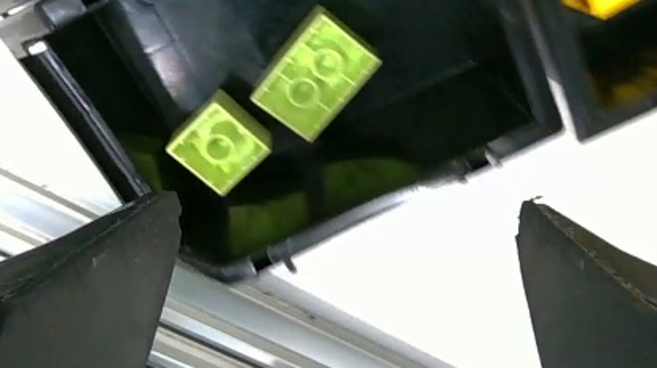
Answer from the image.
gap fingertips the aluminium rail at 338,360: 0.247m
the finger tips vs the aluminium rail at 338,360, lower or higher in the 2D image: higher
